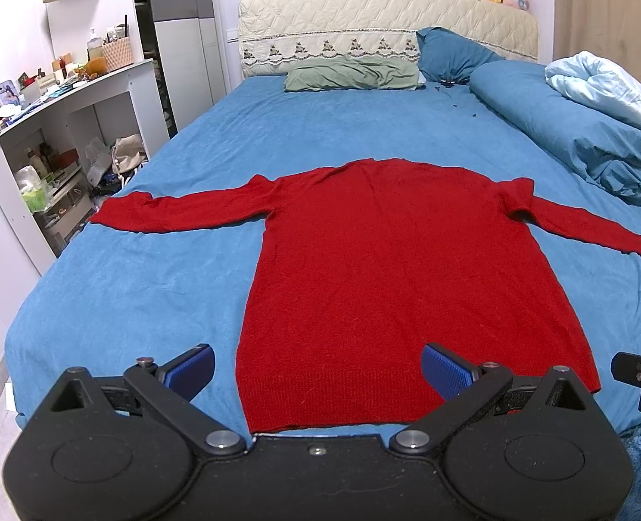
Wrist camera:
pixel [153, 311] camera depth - 38 cm.
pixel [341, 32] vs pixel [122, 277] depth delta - 99 cm.
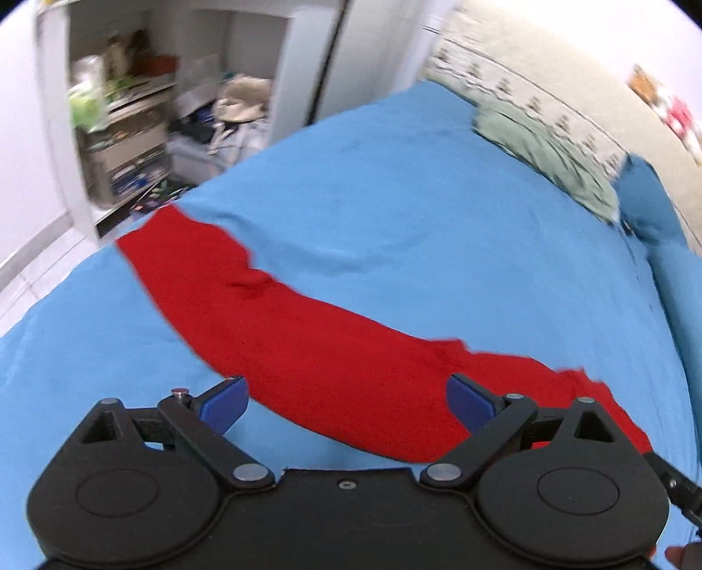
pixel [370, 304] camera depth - 35 cm.
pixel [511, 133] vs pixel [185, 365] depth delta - 63 cm.
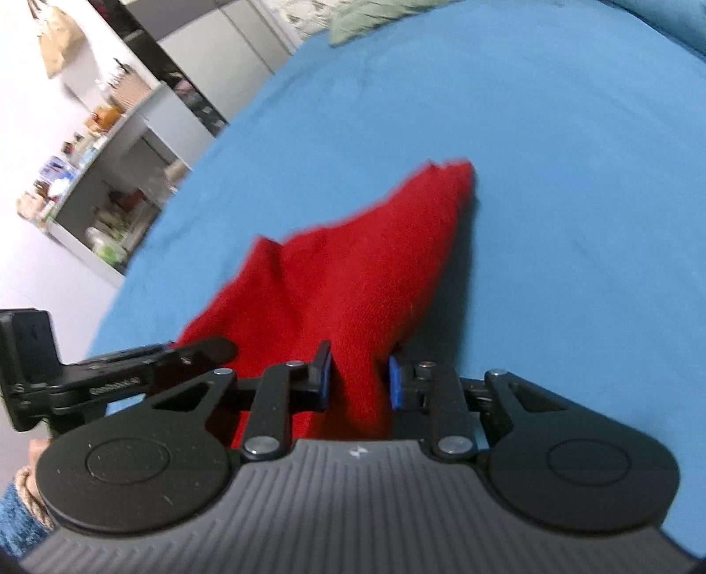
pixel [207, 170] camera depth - 78 cm.
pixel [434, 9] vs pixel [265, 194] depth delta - 27 cm.
